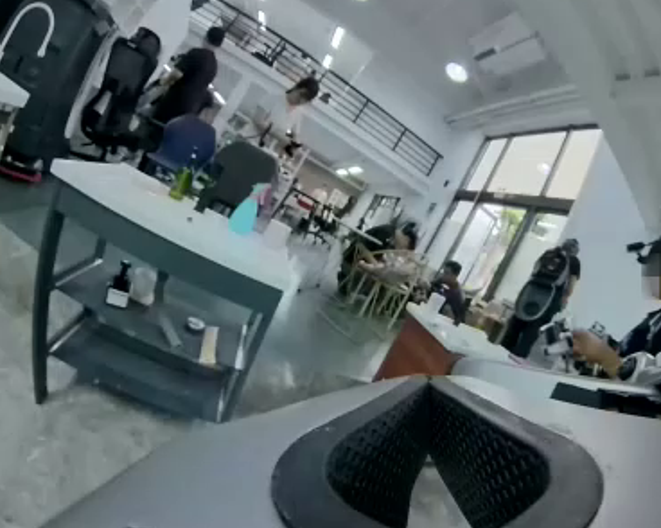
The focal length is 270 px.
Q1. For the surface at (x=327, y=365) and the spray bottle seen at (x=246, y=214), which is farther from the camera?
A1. surface at (x=327, y=365)

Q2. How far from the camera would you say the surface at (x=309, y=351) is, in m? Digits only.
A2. 1.554

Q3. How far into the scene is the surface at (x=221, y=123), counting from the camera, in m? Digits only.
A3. 5.606

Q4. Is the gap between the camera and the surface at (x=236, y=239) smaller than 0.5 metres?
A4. no

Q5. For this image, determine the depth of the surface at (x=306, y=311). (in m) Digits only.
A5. 2.044

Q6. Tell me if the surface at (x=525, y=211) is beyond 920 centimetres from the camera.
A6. no

